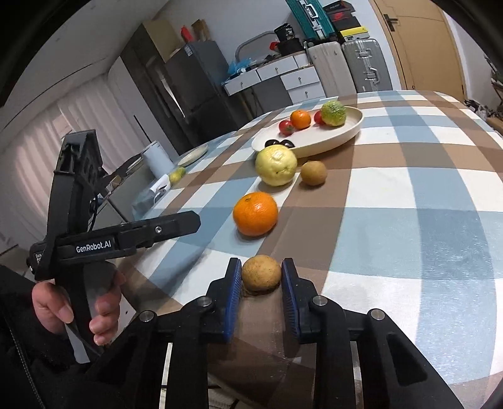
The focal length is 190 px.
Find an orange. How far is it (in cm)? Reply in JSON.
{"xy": [255, 212], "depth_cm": 16.2}
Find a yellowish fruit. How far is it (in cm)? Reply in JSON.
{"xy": [275, 162], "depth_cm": 19.9}
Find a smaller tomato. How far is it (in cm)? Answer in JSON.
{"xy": [287, 128], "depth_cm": 33.6}
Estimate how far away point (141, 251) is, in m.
0.267
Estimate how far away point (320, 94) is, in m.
1.512
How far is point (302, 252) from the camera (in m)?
0.147
